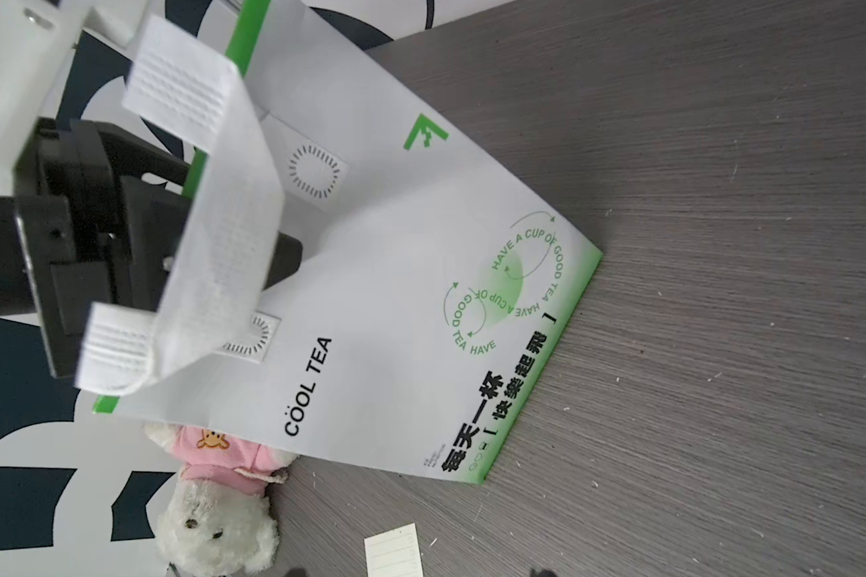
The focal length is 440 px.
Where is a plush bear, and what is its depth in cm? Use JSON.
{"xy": [215, 527], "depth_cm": 49.3}
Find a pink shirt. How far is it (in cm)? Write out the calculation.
Location: (215, 454)
Edges: (171, 448), (272, 472)
Size in the image = √((272 - 171)² + (472 - 448)²) = 104 px
Actual size ≈ 12.5 cm
Distance = focal length · actual size / size in the image = 440 · 12.5 / 104 = 52.9 cm
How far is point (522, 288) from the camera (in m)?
0.303
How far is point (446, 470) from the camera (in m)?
0.330
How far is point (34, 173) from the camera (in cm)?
15.5
